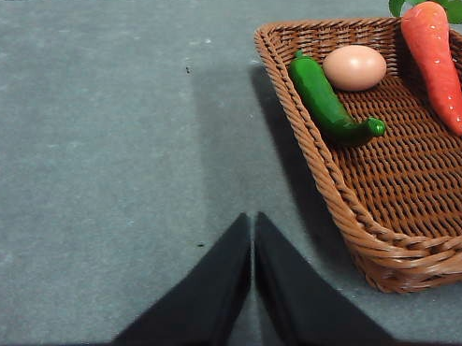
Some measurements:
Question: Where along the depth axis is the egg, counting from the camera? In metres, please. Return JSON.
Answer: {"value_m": 0.387}

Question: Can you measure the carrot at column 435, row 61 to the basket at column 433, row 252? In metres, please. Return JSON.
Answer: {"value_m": 0.234}

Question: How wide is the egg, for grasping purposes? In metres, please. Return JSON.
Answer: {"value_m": 0.059}

